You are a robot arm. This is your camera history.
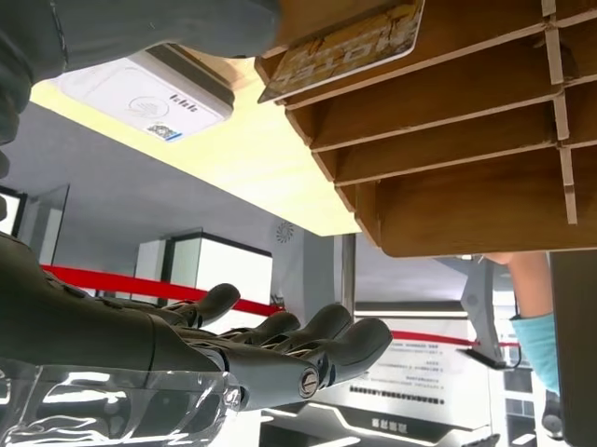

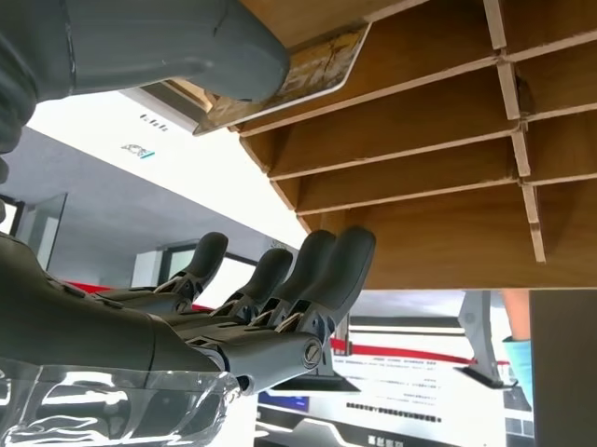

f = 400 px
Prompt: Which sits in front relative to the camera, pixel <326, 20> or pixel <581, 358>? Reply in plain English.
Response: Pixel <326, 20> sits closer.

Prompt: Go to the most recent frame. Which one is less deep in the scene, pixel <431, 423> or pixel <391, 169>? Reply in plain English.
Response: Looks like pixel <391, 169>.

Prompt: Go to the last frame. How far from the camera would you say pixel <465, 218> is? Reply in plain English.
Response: It's roughly 20.3 cm from the lens.

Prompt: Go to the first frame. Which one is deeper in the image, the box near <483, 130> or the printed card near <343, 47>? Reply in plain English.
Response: the box

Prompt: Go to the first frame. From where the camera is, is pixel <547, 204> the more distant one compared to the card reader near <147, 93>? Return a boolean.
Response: False

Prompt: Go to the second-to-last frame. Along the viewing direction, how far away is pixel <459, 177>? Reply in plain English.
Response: Pixel <459, 177> sits about 22.6 cm away.

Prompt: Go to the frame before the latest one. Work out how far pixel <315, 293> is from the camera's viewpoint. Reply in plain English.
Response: It's roughly 151.5 cm from the lens.

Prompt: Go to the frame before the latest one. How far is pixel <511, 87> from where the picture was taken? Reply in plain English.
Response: It's about 15.1 cm away.

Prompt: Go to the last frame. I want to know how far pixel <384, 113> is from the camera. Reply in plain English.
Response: Its depth is about 16.3 cm.

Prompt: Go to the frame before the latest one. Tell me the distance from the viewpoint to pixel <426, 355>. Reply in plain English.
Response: It's roughly 626.3 cm from the lens.

